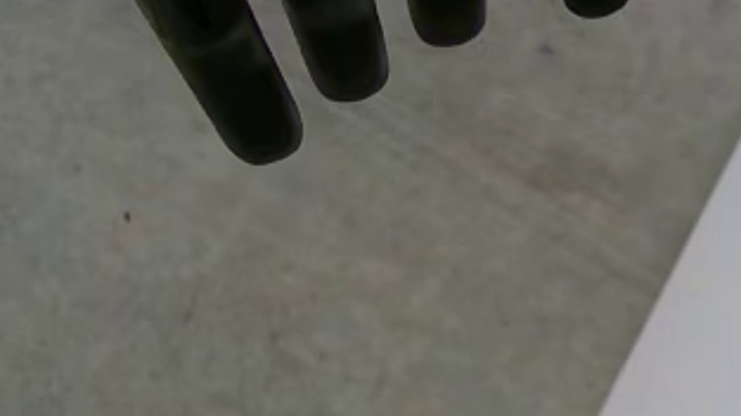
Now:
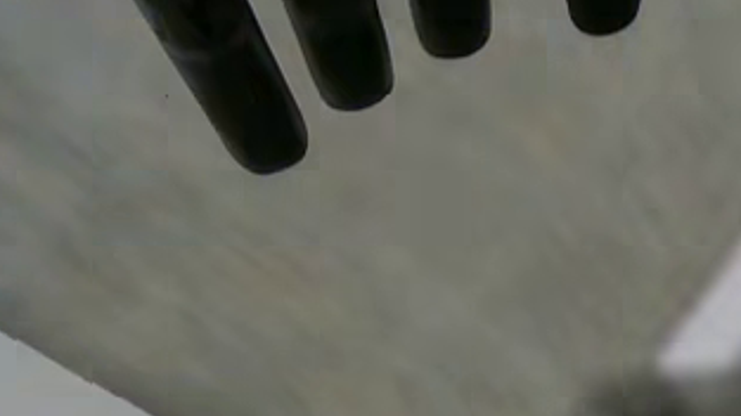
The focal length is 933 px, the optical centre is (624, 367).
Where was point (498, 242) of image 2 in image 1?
out of view
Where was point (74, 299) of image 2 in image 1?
out of view
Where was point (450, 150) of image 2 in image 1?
out of view
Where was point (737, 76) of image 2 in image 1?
out of view
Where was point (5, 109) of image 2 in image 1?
out of view
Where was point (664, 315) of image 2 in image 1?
out of view
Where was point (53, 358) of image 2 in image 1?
out of view
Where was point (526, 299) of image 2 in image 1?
out of view
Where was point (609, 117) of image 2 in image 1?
out of view
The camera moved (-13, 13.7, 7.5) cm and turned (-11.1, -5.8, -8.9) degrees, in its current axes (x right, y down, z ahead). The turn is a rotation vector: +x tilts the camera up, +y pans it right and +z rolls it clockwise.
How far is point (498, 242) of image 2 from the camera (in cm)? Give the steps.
Same point in image 1: out of view, so can't triangulate
Depth by eye ≈ 54.5 cm
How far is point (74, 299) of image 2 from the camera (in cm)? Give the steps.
Same point in image 1: out of view, so can't triangulate
Depth by eye ≈ 49.7 cm
